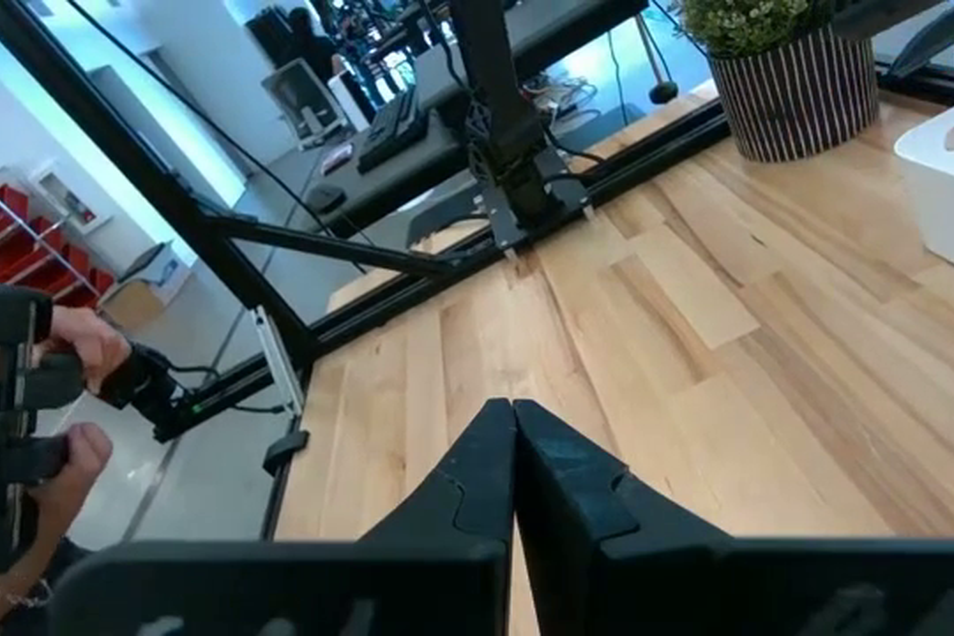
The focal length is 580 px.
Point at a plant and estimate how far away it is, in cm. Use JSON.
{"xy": [739, 27], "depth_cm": 49.7}
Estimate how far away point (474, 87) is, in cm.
58.5
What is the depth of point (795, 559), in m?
0.036
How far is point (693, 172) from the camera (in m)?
0.649
